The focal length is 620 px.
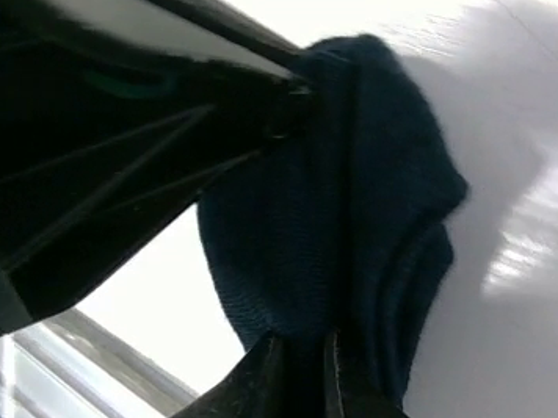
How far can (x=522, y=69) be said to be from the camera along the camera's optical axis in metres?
0.123

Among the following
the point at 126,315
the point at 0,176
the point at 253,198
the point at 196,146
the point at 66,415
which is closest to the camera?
the point at 0,176

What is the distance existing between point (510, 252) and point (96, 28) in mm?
91

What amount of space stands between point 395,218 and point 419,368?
1.58 inches

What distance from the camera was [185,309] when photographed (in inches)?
7.90

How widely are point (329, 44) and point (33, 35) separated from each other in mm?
80

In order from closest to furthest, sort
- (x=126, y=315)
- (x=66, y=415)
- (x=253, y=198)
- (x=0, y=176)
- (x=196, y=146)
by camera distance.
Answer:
(x=0, y=176) → (x=196, y=146) → (x=253, y=198) → (x=126, y=315) → (x=66, y=415)

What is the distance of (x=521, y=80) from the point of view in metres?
0.124

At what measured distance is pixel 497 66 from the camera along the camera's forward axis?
12.7 centimetres

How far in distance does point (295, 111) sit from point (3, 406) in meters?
0.234

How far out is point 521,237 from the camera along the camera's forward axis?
0.126 metres

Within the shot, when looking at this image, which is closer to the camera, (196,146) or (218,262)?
(196,146)

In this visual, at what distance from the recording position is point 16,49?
8.7 centimetres

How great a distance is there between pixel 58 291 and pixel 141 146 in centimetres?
3.3

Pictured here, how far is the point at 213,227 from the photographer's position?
0.150 m

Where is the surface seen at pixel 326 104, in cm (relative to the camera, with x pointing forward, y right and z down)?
(14.2, 1.1, -2.3)

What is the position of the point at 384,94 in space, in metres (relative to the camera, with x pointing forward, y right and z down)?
(0.137, 0.023, -0.025)

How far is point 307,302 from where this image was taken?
0.138 m

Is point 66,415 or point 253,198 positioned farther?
point 66,415

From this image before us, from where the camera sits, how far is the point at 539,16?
120 mm

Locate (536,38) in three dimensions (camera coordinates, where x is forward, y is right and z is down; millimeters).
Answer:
(121, 51, -34)

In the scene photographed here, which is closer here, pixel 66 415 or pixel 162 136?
pixel 162 136
